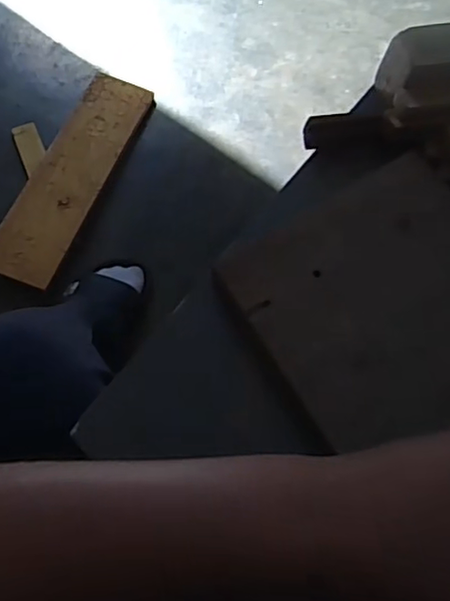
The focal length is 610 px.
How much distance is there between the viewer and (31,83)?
103.8 centimetres

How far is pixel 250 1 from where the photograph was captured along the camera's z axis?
1127mm

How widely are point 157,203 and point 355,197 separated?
1.975ft

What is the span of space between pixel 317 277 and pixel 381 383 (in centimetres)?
6.6

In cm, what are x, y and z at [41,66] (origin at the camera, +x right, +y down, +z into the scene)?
(-34.2, -43.2, 104.5)

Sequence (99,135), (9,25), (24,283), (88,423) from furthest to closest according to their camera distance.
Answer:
1. (9,25)
2. (99,135)
3. (24,283)
4. (88,423)

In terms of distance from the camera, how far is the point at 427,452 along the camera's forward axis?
0.829ft

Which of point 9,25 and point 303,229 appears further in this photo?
point 9,25

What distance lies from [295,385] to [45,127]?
77.6 centimetres

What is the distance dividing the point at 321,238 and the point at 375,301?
0.157 ft

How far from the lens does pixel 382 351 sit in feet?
1.186

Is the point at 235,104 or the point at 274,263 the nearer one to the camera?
the point at 274,263

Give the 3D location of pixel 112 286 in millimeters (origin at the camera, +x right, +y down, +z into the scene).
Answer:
(-162, -21, 866)

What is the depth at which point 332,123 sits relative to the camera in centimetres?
41.2

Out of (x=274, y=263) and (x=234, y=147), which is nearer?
(x=274, y=263)

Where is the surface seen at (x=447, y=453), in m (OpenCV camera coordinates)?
(0.078, 0.052, 0.247)

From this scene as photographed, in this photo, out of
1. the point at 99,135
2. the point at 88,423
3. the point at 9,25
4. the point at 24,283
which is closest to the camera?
the point at 88,423

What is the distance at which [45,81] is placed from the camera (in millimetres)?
1037

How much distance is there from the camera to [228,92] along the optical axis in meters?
1.051

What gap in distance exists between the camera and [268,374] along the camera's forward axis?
1.181 feet

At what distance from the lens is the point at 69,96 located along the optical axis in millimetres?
1020

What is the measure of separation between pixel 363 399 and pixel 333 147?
0.535 ft

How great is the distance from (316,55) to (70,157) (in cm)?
51.1
